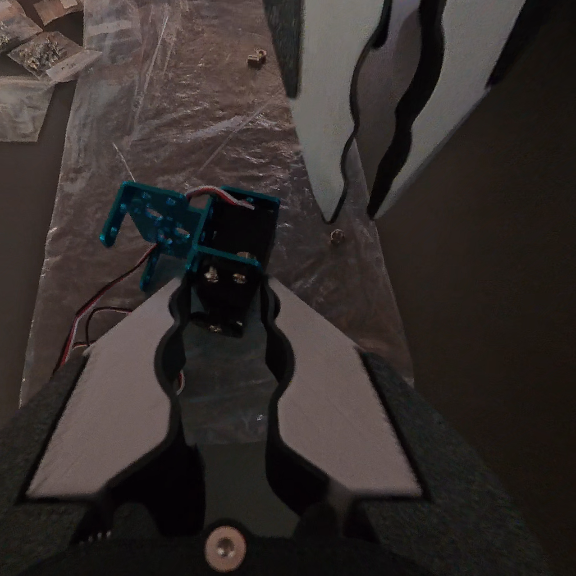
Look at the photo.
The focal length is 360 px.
Input: Compute the depth of the point at (292, 275) in camera coordinates. Give it in mm.
Output: 189
Input: From the camera, how far is the point at (88, 205) (mm)?
Output: 191
Input: Can you measure the point at (454, 26) to the teal metal bracket at (158, 227) (mm)?
Output: 119
